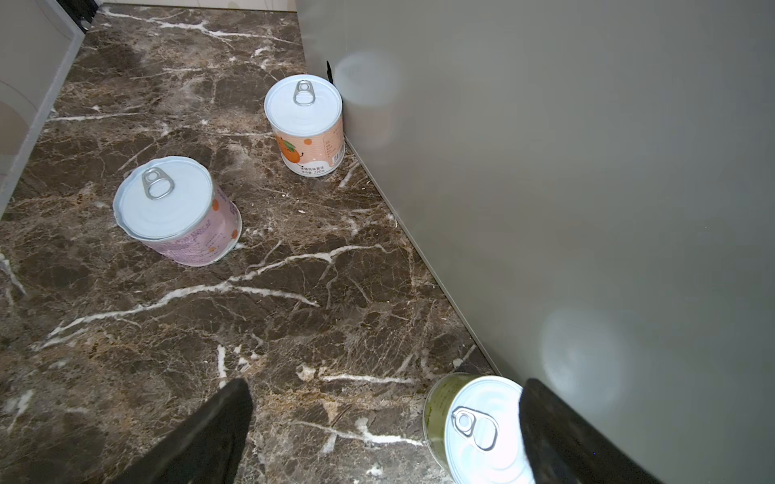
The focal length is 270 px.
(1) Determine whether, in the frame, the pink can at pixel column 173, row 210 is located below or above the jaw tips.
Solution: above
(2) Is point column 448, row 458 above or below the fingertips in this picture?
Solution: below
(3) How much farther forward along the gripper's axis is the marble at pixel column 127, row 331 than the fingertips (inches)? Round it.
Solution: 5
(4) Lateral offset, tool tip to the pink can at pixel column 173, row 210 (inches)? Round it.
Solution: 7 to the left
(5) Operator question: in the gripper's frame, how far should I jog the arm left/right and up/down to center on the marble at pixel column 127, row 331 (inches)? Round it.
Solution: 9 to the left; 3 down
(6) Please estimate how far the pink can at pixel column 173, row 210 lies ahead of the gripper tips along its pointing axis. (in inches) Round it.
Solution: 6
